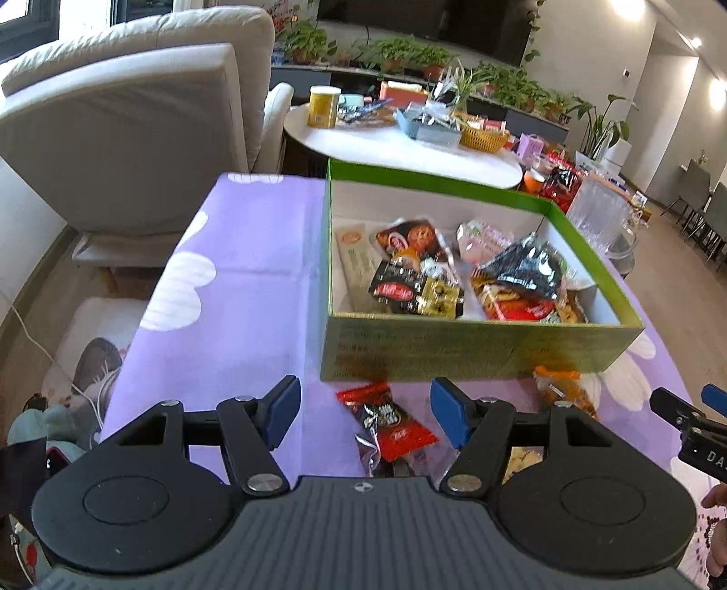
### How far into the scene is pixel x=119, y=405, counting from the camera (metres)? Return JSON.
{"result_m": 0.177}

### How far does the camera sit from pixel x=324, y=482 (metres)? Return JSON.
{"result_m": 0.060}

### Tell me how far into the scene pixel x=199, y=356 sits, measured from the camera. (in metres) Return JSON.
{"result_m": 0.218}

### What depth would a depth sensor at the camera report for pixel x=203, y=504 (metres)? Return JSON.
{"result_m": 0.049}

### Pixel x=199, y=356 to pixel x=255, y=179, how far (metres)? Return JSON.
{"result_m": 0.269}

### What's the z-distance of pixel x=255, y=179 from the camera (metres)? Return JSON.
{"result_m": 0.400}

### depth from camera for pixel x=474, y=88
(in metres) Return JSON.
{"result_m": 1.054}

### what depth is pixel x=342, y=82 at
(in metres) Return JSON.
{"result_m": 1.939}

